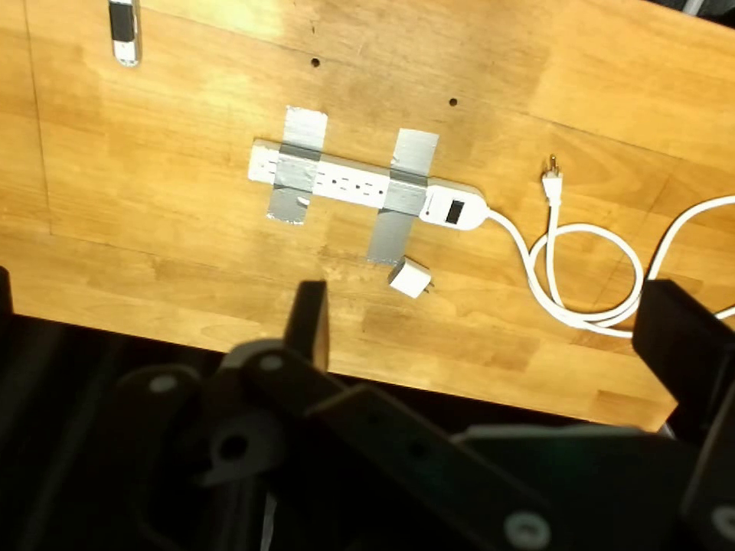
From where this photo was taken, how far away is the adapter? Answer in a sentence.
From the lens, the adapter is about 0.690 metres away.
need distance pixel column 8, row 350 to pixel column 624, row 524
Answer in a sentence.
Taking depth into account, pixel column 8, row 350 and pixel column 624, row 524 are 1.063 metres apart.
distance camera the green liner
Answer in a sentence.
This image doesn't seem to have a green liner in it.
